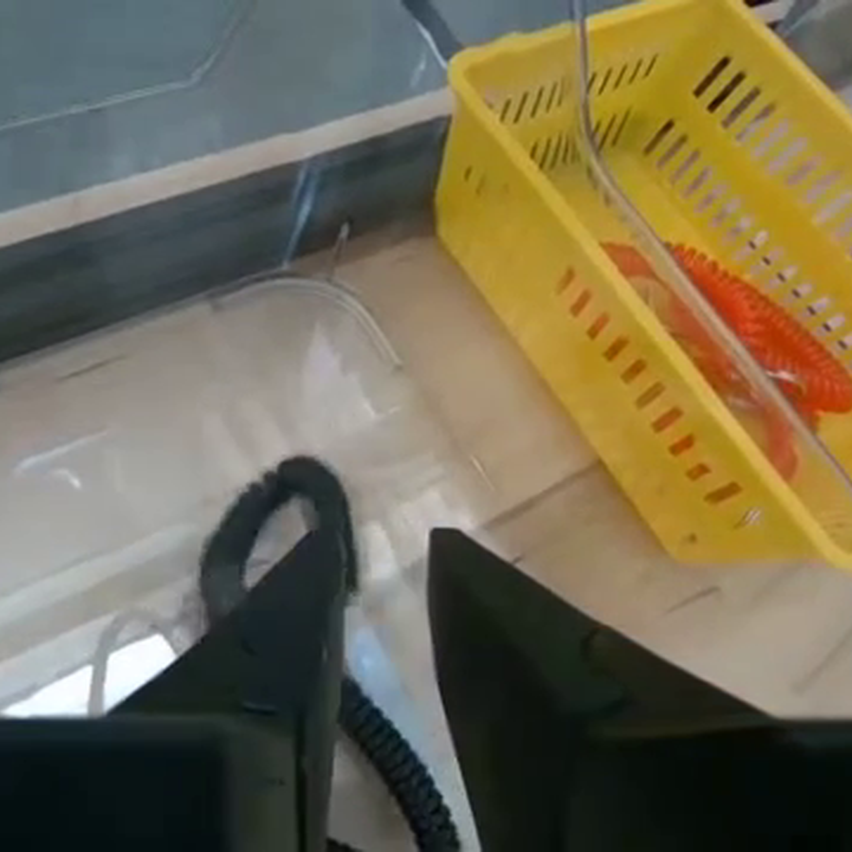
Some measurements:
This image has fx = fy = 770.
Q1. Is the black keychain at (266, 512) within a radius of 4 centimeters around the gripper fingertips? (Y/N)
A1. N

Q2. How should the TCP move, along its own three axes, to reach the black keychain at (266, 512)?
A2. left 2.3 centimeters, down 2.7 centimeters, forward 7.3 centimeters

